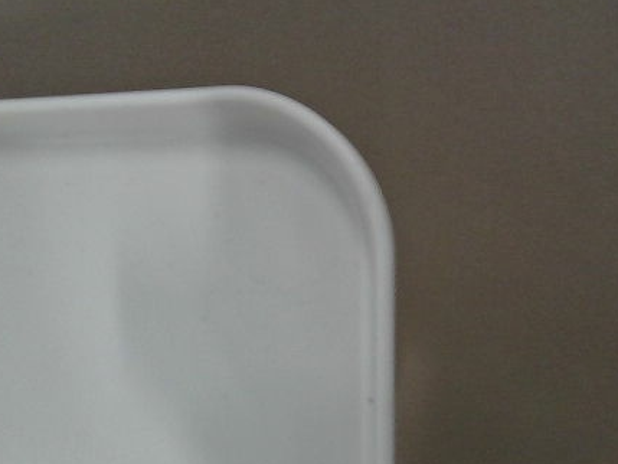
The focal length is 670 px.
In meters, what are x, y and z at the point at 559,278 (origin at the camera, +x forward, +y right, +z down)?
(0.202, 0.077, 0.014)

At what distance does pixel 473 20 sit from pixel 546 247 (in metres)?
0.072

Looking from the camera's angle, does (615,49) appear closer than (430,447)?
Yes

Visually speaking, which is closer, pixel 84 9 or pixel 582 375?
pixel 582 375

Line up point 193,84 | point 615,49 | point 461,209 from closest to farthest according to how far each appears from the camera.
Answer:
point 615,49
point 461,209
point 193,84

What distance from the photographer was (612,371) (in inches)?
7.85

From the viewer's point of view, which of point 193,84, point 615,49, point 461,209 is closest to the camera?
point 615,49

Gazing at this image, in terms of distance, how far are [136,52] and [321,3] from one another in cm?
7.4

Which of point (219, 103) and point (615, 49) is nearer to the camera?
point (615, 49)

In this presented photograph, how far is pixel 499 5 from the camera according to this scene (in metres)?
0.200

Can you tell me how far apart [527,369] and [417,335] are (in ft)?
0.121

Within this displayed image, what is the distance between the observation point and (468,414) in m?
0.218

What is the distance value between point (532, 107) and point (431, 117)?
31 mm

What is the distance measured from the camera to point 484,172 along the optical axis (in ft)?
0.680

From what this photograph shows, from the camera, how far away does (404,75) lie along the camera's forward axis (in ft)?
0.700

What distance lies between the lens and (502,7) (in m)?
0.200

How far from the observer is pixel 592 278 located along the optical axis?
0.652 feet

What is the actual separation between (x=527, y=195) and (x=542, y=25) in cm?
5.0

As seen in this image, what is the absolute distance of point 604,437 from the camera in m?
0.202

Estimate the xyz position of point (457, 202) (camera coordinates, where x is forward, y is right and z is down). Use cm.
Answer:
(21.1, 4.7, -0.9)

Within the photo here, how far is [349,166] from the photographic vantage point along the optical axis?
216 mm

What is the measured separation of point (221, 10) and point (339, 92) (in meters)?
0.052

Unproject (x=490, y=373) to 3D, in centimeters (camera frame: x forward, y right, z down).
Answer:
(21.4, 5.9, 4.6)
